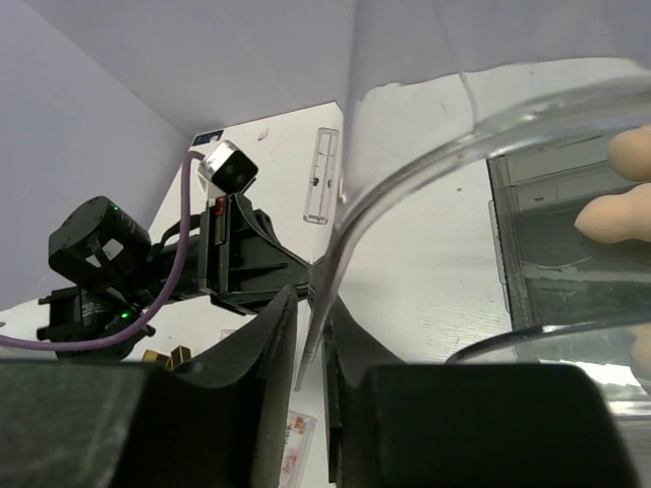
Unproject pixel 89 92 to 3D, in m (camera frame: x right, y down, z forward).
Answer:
(-0.510, -0.341, 0.849)

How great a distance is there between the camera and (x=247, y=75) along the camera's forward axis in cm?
76.7

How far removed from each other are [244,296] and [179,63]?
0.665 meters

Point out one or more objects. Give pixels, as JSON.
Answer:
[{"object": "lid", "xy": [408, 133]}]

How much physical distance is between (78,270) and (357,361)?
0.336 meters

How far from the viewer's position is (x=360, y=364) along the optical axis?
0.076m

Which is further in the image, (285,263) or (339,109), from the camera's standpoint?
(339,109)

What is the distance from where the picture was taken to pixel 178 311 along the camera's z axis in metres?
0.714

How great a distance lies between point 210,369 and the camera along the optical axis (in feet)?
0.236

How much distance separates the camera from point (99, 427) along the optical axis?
0.099 feet

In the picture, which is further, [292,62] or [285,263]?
[292,62]

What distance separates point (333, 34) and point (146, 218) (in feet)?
2.026

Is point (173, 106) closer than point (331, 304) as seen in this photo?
No

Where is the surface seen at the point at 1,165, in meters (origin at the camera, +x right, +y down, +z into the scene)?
(-0.601, -0.157, 0.730)

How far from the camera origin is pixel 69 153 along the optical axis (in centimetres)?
82.1

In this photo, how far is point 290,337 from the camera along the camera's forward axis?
0.119 metres

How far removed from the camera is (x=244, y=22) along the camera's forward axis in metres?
0.655

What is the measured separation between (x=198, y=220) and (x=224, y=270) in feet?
0.217
